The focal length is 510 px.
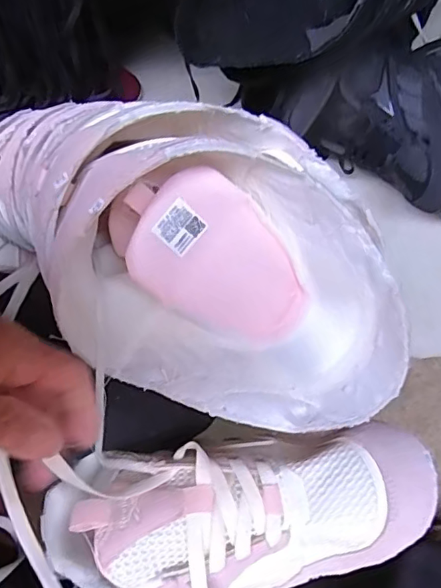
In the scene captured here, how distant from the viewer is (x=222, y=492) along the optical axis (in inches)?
10.89

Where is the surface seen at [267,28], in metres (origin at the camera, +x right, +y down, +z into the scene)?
(0.054, -0.315, 0.625)

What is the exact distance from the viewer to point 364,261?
28.9cm

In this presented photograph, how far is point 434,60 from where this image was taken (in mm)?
649

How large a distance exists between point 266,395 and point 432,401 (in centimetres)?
44.4

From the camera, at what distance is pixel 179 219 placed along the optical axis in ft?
0.98

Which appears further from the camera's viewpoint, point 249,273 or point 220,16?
point 220,16

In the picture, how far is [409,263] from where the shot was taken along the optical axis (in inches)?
28.25

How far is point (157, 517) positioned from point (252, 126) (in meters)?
0.22

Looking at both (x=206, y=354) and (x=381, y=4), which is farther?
(x=381, y=4)

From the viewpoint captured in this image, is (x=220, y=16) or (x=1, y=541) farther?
(x=220, y=16)

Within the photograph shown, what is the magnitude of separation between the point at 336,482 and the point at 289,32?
1.786 ft

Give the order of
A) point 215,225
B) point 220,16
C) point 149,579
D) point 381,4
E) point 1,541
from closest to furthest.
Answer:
point 149,579 < point 215,225 < point 1,541 < point 381,4 < point 220,16

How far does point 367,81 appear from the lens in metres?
0.63

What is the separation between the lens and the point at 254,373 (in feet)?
1.00

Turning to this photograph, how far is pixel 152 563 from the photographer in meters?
0.26

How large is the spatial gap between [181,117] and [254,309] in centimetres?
12.1

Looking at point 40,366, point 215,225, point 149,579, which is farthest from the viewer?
point 215,225

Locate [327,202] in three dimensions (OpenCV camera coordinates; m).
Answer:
(0.057, -0.049, 0.281)

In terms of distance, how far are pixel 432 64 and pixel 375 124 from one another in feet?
0.31

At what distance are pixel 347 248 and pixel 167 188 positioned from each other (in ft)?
0.35

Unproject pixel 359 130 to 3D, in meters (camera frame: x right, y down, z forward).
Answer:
(0.170, -0.201, 0.650)

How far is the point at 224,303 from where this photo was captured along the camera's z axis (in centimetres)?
32.2
